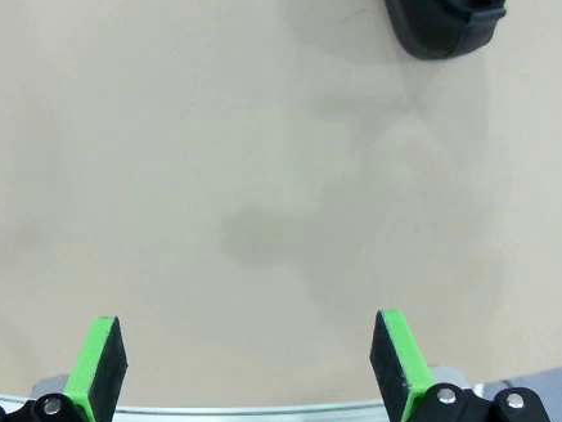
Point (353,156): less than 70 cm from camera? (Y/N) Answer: Y
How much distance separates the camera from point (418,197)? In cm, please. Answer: 36.0 cm
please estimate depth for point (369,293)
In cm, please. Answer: 37.0 cm
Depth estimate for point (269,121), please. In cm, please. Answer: 34.6 cm
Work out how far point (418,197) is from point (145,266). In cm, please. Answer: 22.3 cm
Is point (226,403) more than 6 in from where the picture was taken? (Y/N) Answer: Y
